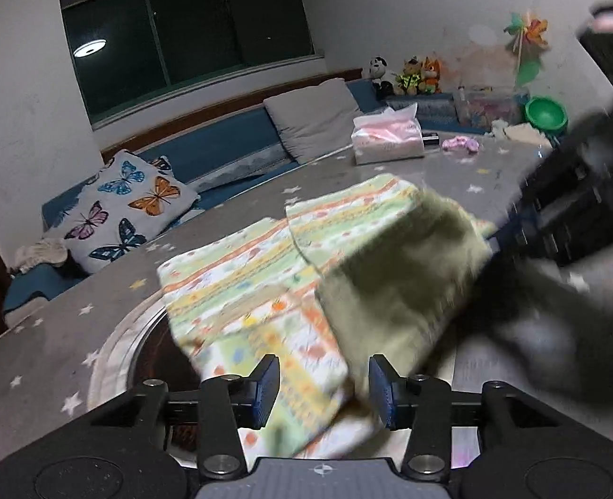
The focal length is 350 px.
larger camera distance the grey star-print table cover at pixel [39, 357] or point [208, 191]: Point [208, 191].
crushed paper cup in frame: No.
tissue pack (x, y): [388, 135]
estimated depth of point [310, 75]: 278 cm.
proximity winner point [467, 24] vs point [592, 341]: Point [592, 341].
